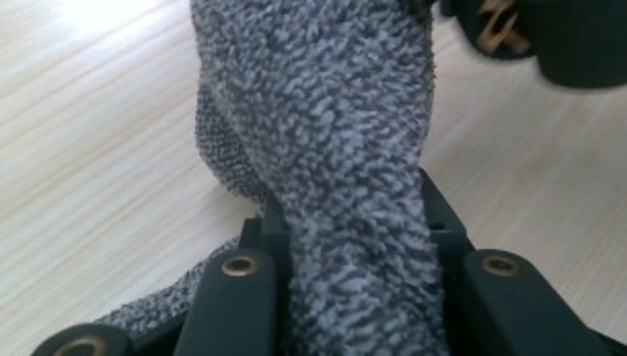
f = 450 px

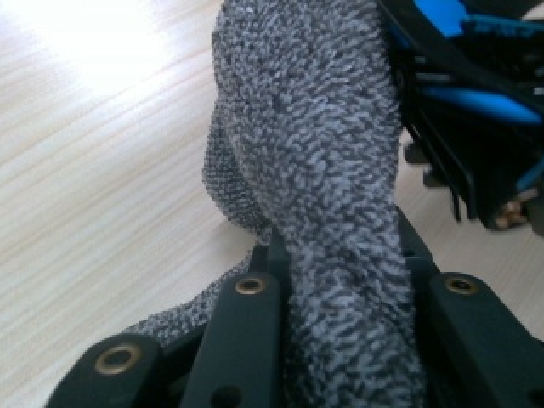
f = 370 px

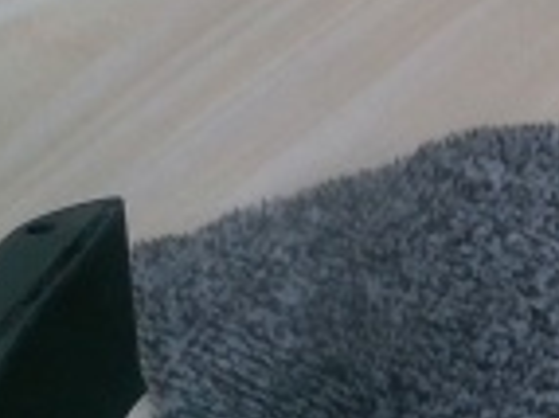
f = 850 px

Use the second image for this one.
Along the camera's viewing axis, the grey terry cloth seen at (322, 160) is 7 centimetres out.
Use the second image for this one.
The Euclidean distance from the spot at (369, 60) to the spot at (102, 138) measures 16 centimetres.
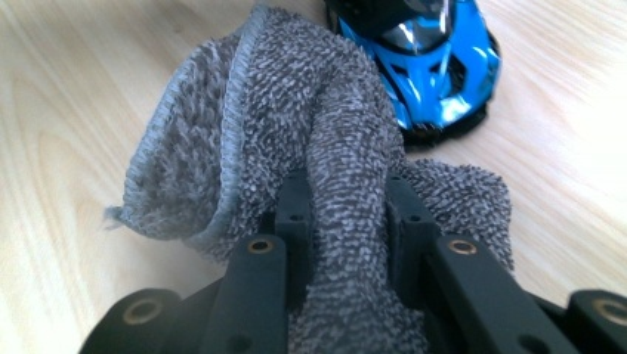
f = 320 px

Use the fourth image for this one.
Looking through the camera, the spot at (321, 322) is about 6 centimetres away.
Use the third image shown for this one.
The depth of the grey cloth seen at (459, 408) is 13 centimetres.
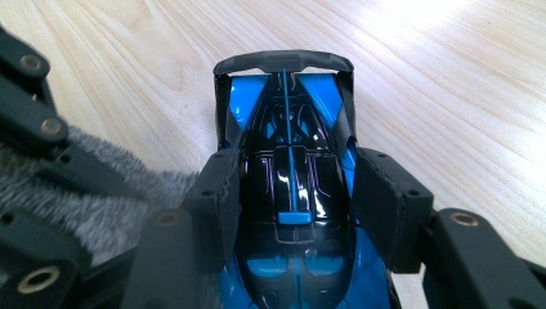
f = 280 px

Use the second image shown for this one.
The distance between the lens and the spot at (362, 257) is 7 centimetres.
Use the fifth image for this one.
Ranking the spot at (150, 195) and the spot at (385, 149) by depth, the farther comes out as the spot at (385, 149).
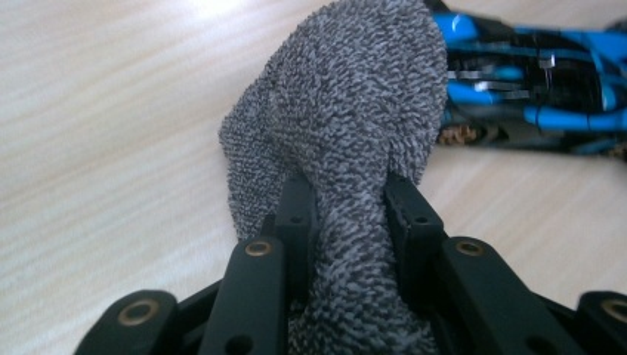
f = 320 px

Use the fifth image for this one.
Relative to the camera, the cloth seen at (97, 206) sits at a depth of 9 centimetres.
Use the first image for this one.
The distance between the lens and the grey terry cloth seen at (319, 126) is 8 centimetres.
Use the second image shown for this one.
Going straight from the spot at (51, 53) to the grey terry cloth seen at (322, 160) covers 22 centimetres.
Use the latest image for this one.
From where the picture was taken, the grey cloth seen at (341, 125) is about 8 centimetres away.
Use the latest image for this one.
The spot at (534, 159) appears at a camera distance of 17 centimetres.
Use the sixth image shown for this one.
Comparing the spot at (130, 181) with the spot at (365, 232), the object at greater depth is the spot at (130, 181).
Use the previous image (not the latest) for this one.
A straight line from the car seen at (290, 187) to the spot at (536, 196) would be 13 centimetres long.
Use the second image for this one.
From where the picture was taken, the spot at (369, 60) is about 8 centimetres away.
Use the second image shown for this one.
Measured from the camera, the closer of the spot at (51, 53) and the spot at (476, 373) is the spot at (476, 373).
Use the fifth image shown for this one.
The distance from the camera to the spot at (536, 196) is 13 centimetres.
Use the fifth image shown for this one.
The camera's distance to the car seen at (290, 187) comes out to 9 centimetres.
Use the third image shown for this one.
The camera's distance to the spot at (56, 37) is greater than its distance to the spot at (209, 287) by 6 centimetres.
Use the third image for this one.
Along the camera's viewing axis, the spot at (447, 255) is 14 centimetres out.
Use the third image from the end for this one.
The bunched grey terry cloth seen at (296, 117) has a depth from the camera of 8 centimetres.
